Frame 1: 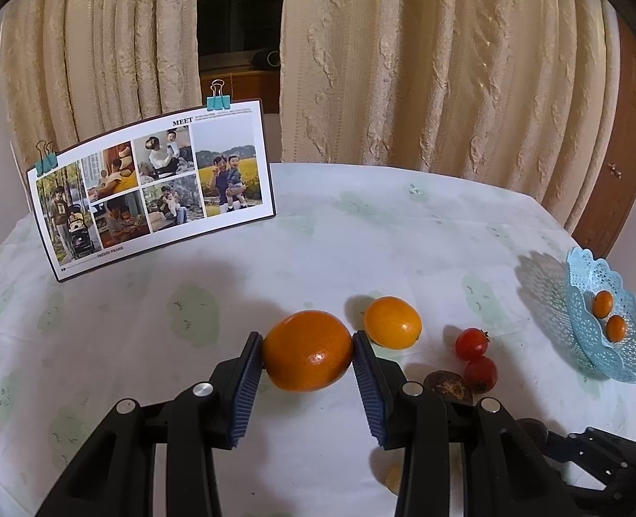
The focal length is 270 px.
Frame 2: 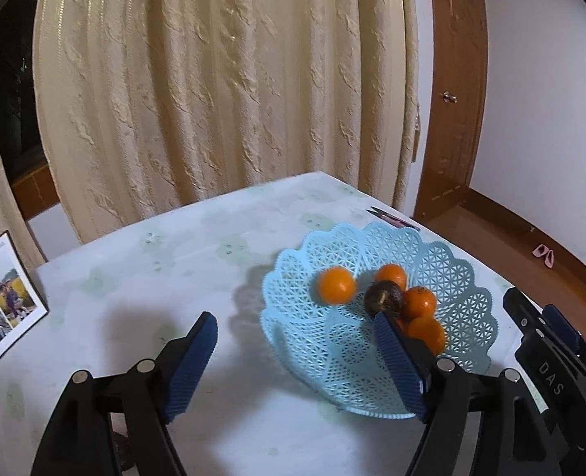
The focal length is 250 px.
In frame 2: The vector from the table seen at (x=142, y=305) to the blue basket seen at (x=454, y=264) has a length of 36.4 cm.
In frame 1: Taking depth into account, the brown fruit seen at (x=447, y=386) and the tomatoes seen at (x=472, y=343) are 5.0 cm apart.
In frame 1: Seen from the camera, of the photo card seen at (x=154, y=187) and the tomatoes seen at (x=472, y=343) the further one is the photo card.
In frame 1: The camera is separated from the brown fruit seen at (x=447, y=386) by 14.6 cm.
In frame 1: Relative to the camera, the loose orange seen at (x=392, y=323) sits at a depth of 17.8 cm.
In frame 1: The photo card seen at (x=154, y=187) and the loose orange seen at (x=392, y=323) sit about 26.4 cm from each other.
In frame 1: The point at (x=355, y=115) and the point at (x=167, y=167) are 42.4 cm apart.
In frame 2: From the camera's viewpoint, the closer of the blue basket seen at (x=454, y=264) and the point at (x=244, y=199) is the blue basket seen at (x=454, y=264).
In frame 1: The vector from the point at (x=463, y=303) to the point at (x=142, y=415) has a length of 26.2 cm.
